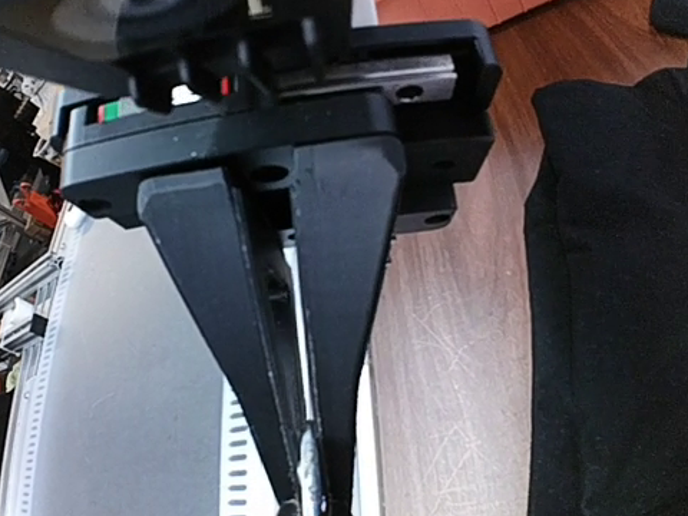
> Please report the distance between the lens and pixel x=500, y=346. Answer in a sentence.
The range from the camera to pixel x=500, y=346 is 0.267m.
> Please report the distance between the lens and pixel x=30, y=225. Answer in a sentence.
The range from the camera to pixel x=30, y=225 is 3.027m.
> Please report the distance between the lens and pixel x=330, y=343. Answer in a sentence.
The range from the camera to pixel x=330, y=343 is 0.090m.
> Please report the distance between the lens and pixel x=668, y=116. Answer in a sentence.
The range from the camera to pixel x=668, y=116 is 0.249m.
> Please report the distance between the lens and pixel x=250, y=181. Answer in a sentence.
The range from the camera to pixel x=250, y=181 is 0.095m.
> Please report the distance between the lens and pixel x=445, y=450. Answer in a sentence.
The range from the camera to pixel x=445, y=450 is 0.255m.
